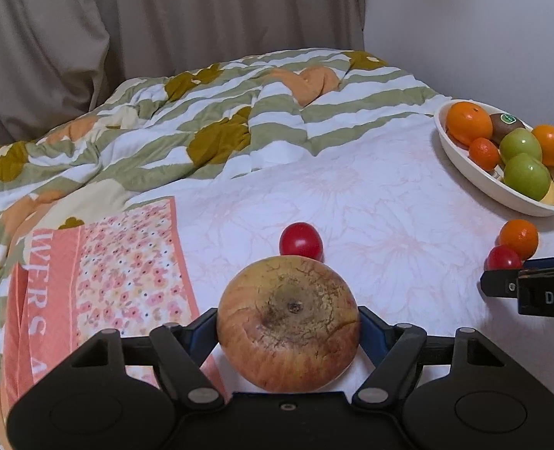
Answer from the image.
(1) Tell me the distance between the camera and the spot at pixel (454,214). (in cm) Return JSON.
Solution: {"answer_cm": 21.9}
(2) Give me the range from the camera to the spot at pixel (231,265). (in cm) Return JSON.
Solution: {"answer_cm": 20.8}
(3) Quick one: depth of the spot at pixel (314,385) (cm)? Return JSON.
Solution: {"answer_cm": 10.8}
